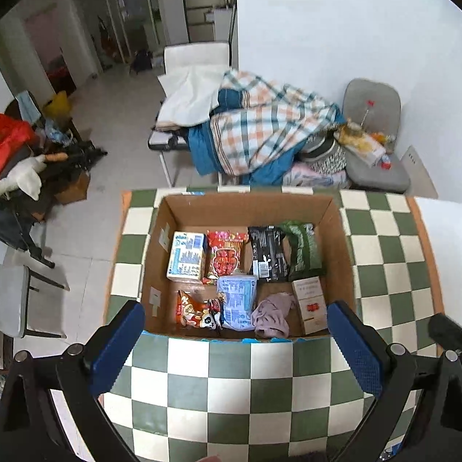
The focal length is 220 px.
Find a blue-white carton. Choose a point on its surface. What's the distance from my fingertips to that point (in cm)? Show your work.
Where the fingertips would meet: at (234, 295), depth ~ 13.1 cm
Blue-white carton: at (186, 256), depth ~ 39.6 cm
Forward = object depth - fingertip depth = 39.6 - 13.1 = 26.5 cm
Right of the fingertips ~ -8.7 cm
Down from the fingertips ~ 0.1 cm
Distance = sqrt(forward**2 + right**2 + down**2) = sqrt(26.5**2 + (-8.7)**2 + 0.1**2) = 27.9 cm
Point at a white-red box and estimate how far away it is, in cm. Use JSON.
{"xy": [310, 304], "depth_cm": 37.9}
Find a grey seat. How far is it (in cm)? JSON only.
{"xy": [374, 176], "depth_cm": 91.1}
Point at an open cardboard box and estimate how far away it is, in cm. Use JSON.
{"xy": [340, 251], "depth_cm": 35.8}
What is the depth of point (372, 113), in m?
0.893
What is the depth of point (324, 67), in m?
0.802
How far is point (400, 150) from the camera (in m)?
0.968
